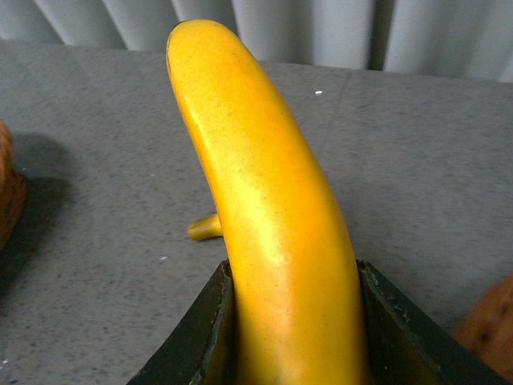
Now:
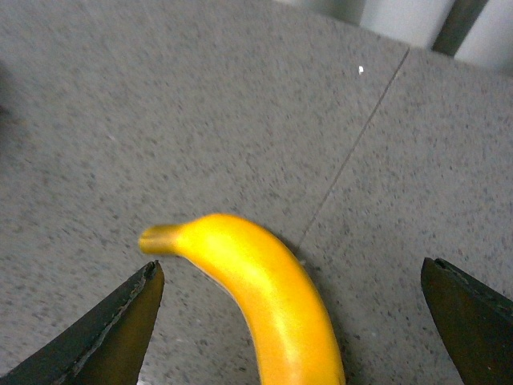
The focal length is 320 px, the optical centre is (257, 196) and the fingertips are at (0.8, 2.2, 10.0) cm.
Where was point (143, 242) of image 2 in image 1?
[190, 232]
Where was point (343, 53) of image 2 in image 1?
[304, 85]
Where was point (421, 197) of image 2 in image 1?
[377, 166]
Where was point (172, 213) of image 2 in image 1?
[206, 213]
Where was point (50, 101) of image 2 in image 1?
[102, 161]
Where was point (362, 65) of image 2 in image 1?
[318, 89]
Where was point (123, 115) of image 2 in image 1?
[156, 159]
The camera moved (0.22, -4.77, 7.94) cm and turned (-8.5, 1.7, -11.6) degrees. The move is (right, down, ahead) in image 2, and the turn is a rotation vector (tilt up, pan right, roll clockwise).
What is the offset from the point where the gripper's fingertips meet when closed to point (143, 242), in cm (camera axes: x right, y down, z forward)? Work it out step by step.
In image 1: (190, 232)
Lens distortion: small
With the camera's turn undone = (190, 232) rotated by (8.5, -1.7, 11.6) degrees = (179, 170)
Shift in y = 170 - 242 = -72 px
Pixels from centre = 170 - 196 = -26 px
Depth = (focal length · move down - pixels from centre · move ahead) / shift = (320 · (-4.77) - (-26) · 7.94) / (-72) = (-1526.4 - (-206.44)) / (-72) = -1319.96 / (-72) = 18.3 cm
Right of the camera = (x - centre x) · depth / focal length = (143 - 257) · 18.3 / 320 = -6.5 cm
Down from the camera = (y - centre y) · depth / focal length = (242 - 196) · 18.3 / 320 = 2.6 cm
Offset = (right, down, depth) - fingertips = (-6.5, 2.6, 18.3) - (0.8, 2.2, 10.0) = (-7.3, 0.4, 8.3) cm
Between the fingers? no
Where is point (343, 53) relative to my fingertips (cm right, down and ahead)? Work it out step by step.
In image 1: (304, 85)
Lens distortion: small
With the camera's turn undone = (304, 85) rotated by (8.5, -1.7, 11.6) degrees = (325, 41)
Shift in x = 325 - 343 = -18 px
Pixels from centre = 325 - 257 = 68 px
Depth = (focal length · move right - pixels from centre · move ahead) / shift = (320 · 0.22 - 68 · 7.94) / (-18) = (70.4 - 539.92) / (-18) = -469.52 / (-18) = 26.1 cm
Right of the camera ≈ 7.1 cm
Down from the camera ≈ -11.8 cm
Offset = (right, down, depth) - fingertips = (7.1, -11.8, 26.1) - (0.8, 2.2, 10.0) = (6.3, -14.0, 16.1) cm
Between the fingers? no
